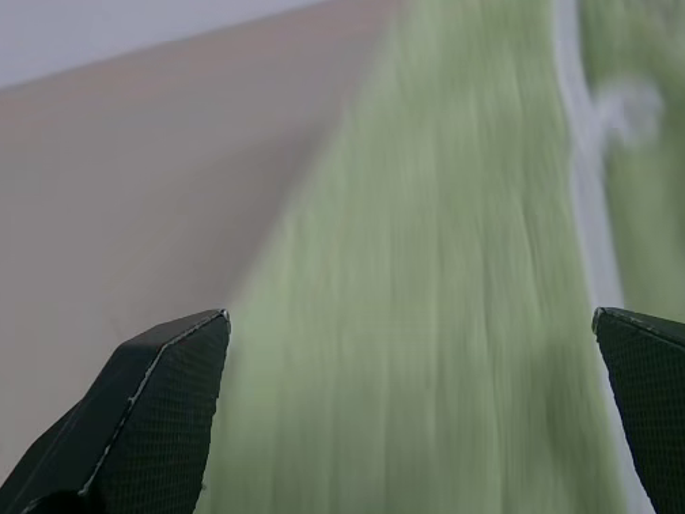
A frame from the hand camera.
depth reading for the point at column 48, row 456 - 2.4 inches.
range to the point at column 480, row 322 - 4.5 inches.
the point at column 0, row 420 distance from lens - 7.0 inches.
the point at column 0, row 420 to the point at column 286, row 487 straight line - 5.2 inches.
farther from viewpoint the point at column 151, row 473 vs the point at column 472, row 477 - The point at column 472, row 477.
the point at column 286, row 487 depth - 3.8 inches.
